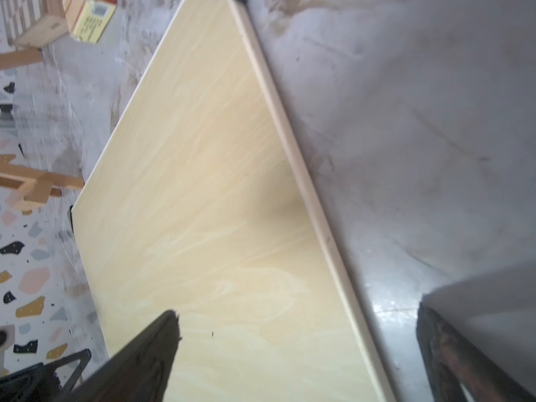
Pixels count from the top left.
Prompt: Along the gripper's forward direction, how far do the fingertips have left to the small light-orange wooden A-frame easel? In millimetres, please.
Response: Close to 206 mm.

Prompt: Sideways, where's the small light-orange wooden A-frame easel compared to the fingertips? In millimetres, please.
Response: That's 329 mm to the left.

